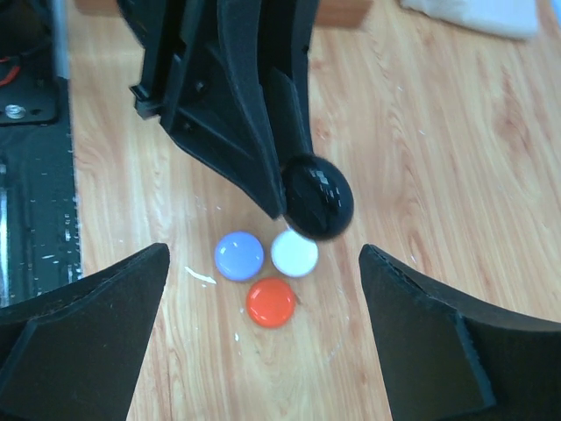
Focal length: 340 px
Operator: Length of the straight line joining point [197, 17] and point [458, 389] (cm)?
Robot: 15.2cm
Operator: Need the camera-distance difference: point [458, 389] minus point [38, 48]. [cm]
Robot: -28.3cm
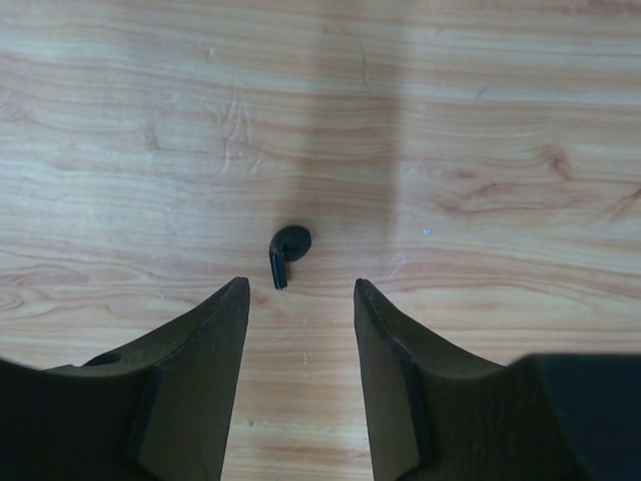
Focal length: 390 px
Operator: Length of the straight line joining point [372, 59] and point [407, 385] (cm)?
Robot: 11.5cm
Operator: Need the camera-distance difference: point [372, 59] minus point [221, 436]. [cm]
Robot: 3.0cm
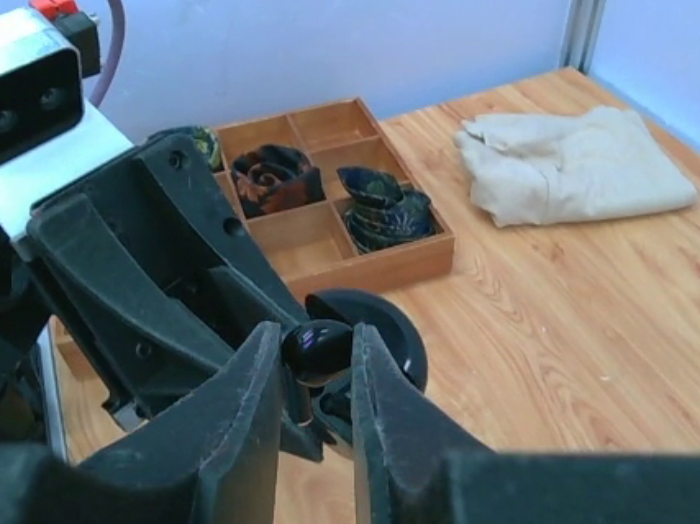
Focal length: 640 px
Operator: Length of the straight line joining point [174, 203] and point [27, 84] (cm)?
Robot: 6.1cm
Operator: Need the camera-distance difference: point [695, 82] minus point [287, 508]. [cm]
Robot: 28.8cm
